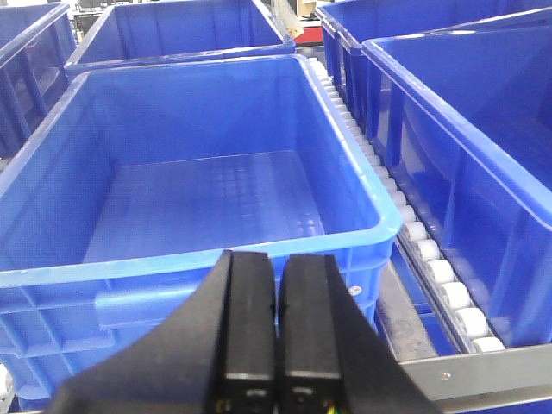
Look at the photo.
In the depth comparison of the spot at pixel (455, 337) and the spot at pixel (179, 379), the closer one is the spot at pixel (179, 379).
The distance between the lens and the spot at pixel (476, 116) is 77 cm.
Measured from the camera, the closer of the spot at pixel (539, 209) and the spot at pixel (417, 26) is the spot at pixel (539, 209).
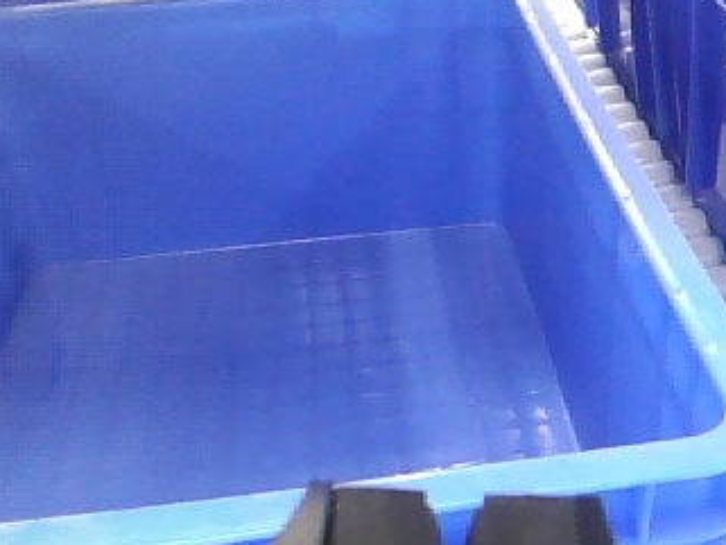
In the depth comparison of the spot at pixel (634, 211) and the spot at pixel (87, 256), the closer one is the spot at pixel (634, 211).
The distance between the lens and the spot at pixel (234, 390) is 57 cm.
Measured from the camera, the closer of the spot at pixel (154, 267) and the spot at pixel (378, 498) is the spot at pixel (378, 498).
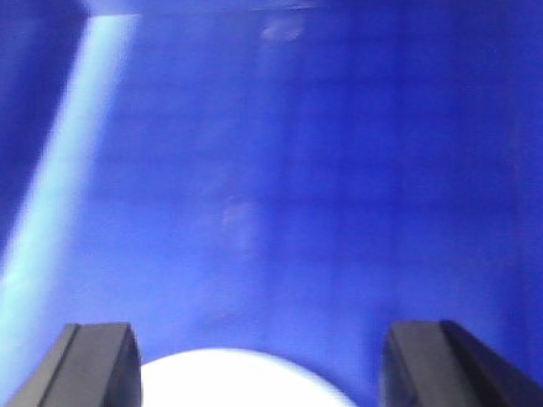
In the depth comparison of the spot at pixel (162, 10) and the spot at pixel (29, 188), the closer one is the spot at pixel (29, 188).
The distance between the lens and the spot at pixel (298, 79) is 42 cm.
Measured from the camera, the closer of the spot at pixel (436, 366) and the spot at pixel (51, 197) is the spot at pixel (436, 366).
